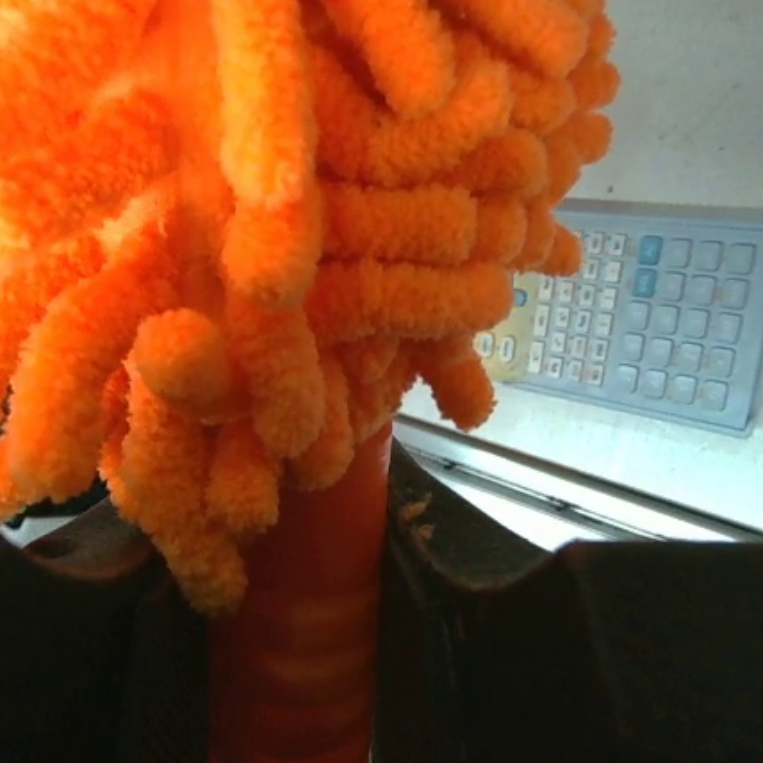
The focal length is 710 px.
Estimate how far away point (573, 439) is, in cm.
31.7
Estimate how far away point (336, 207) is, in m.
0.070
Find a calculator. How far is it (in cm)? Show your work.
Position in the image: (656, 334)
Endpoints: (631, 410), (673, 217)
Size in pixels = sqrt((673 - 631)^2 + (410 - 217)^2) = 198 px
Physical size ≈ 7.9 cm
Distance from the camera = focal length * physical size / size in pixels = 710 * 7.9 / 198 = 28.3 cm
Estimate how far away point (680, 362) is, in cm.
27.5
